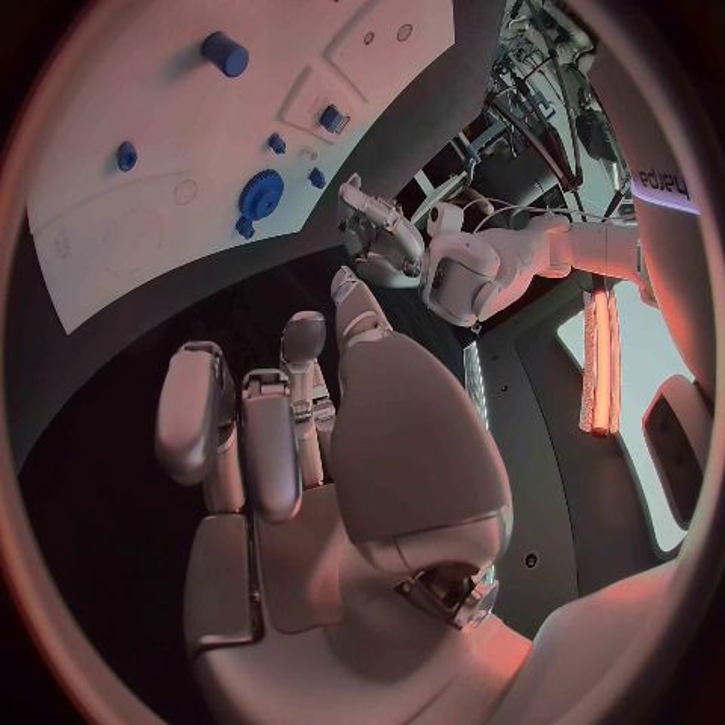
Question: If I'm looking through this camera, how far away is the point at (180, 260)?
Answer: about 0.176 m

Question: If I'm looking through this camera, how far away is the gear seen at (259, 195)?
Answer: about 0.192 m

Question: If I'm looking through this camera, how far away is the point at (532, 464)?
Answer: about 1.037 m

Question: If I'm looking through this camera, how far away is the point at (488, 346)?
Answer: about 2.314 m

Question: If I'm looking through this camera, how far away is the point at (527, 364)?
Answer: about 1.642 m

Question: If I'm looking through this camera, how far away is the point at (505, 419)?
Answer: about 1.460 m

